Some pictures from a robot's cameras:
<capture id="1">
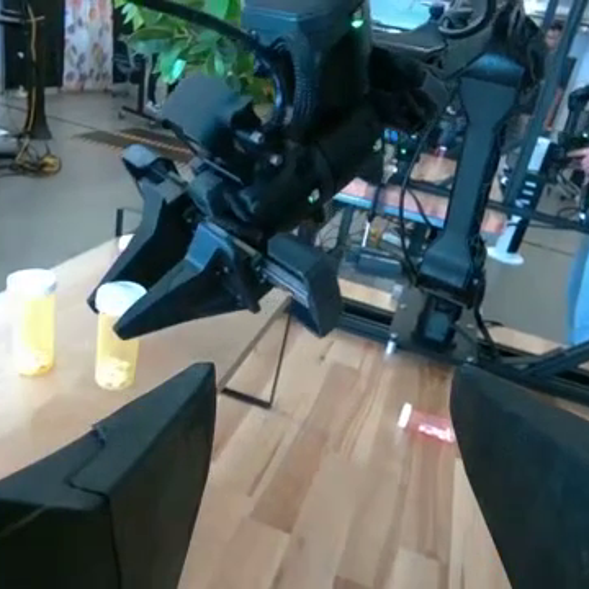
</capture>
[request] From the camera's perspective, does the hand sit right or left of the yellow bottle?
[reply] right
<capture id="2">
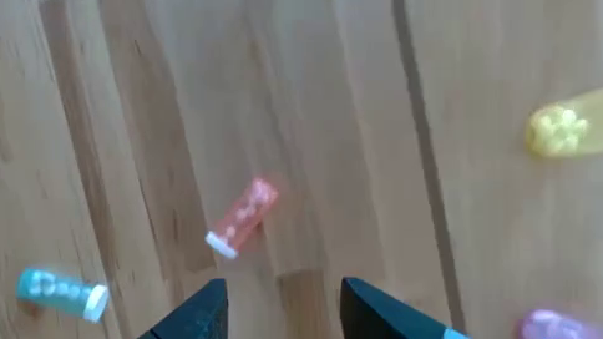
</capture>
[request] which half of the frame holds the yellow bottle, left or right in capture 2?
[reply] right
